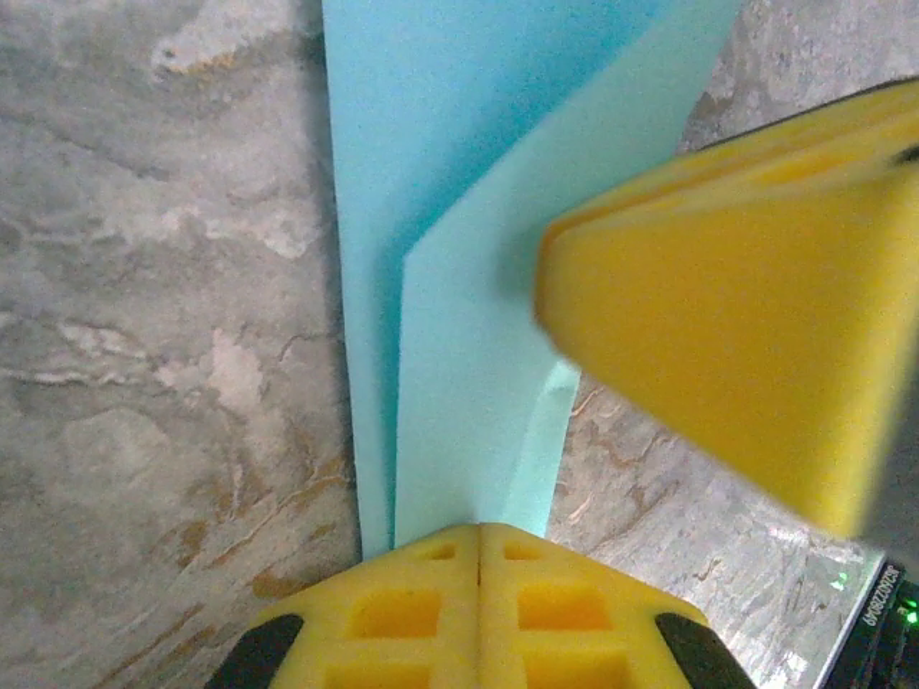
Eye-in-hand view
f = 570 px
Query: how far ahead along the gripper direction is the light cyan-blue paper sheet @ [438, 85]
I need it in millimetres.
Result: 13 mm
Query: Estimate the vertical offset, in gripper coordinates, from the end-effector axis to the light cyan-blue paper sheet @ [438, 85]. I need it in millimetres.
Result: 71 mm up
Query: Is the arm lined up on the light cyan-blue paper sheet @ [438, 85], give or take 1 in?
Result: No
